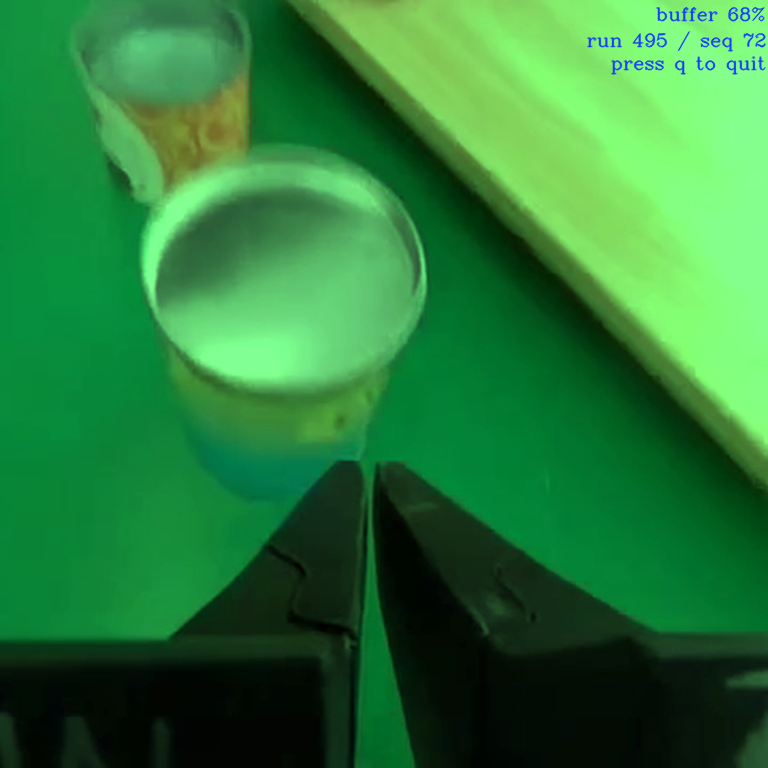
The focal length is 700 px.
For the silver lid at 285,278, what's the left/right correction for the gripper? Left by 1.8 centimeters.
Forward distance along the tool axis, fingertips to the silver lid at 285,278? 6.9 centimeters.
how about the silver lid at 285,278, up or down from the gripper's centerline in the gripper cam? Up.
